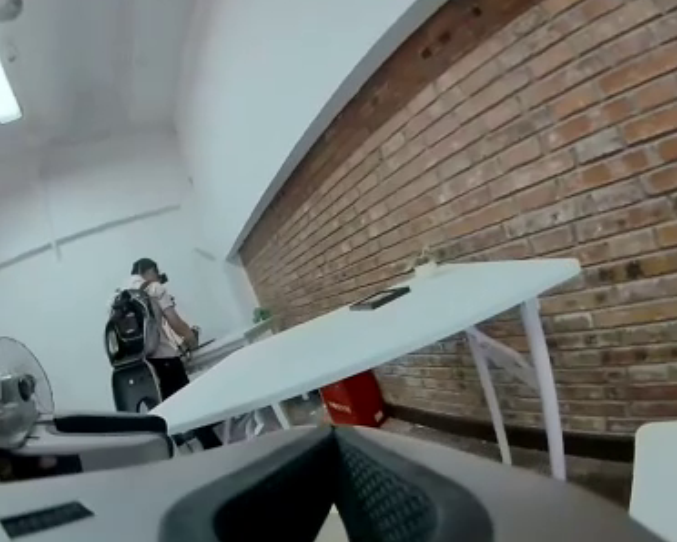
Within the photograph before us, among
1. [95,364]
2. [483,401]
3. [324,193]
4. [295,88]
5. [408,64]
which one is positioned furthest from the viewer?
[95,364]

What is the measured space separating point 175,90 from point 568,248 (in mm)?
3161

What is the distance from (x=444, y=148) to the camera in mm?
762

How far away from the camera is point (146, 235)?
90.25 inches

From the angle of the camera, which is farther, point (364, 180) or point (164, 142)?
point (164, 142)

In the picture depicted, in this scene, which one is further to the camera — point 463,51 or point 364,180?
point 364,180

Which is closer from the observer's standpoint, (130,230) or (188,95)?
(188,95)

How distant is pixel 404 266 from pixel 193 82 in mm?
2165

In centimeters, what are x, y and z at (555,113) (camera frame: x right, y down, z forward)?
(50.7, -38.0, 50.1)

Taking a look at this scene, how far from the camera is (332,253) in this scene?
1377 mm

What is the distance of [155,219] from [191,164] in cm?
63.7

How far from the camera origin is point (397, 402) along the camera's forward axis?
1321 millimetres

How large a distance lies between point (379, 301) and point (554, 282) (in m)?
0.375

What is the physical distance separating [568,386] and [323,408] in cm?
157.6

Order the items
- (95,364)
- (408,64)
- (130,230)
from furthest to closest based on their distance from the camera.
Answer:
1. (130,230)
2. (95,364)
3. (408,64)

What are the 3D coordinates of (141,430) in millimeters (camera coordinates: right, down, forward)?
(-172, 135, 184)

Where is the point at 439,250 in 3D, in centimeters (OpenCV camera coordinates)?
(33.8, -7.3, 88.7)

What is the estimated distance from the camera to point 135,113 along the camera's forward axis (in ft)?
7.218

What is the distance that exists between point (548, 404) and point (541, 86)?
707mm

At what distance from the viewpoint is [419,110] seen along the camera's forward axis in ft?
2.560

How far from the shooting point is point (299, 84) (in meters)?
0.950

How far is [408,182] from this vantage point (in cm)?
90.4

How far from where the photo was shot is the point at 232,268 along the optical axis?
2568mm
